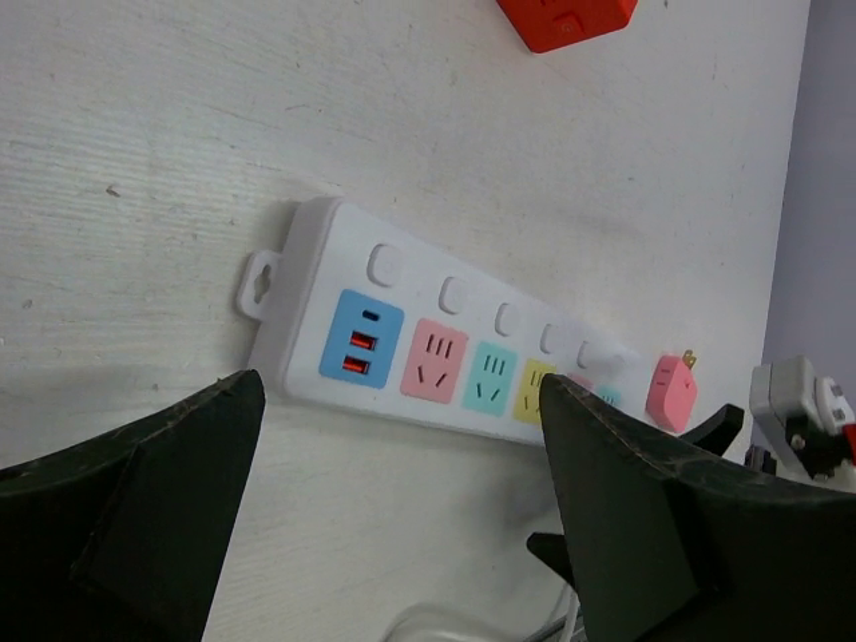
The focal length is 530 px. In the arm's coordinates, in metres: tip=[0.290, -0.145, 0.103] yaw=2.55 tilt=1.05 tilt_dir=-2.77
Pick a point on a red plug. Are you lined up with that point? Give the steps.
Red plug: at (549, 26)
Going straight down, the gripper lands at: (293, 361)
Offset right in the image ≈ 0.154 m
Offset up in the image ≈ 0.165 m
Image right, in the arm's axes = (cos(yaw), sin(yaw)) = (cos(2.55), sin(2.55)) = (-0.830, 0.558)
Image up, in the arm's axes = (-sin(yaw), cos(yaw)) = (-0.558, -0.830)
Move = offset right · image right + offset up · image up = 0.154 · (-0.830, 0.558) + 0.165 · (-0.558, -0.830) = (-0.220, -0.051) m
Goal = tip + move = (0.290, -0.145) + (-0.220, -0.051) = (0.070, -0.196) m
Length of the move = √((-0.220)² + (-0.051)²) = 0.226 m
Lined up (within 0.02 m)? 0.226 ≥ 0.02, so no
